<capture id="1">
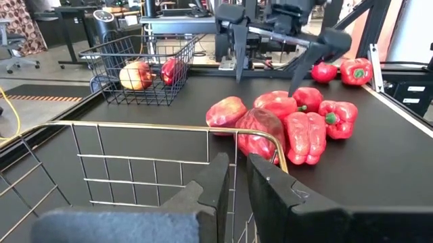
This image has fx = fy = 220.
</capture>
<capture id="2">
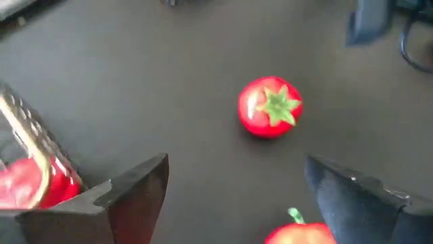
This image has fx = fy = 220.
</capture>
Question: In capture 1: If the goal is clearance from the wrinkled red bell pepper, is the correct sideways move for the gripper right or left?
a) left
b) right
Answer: a

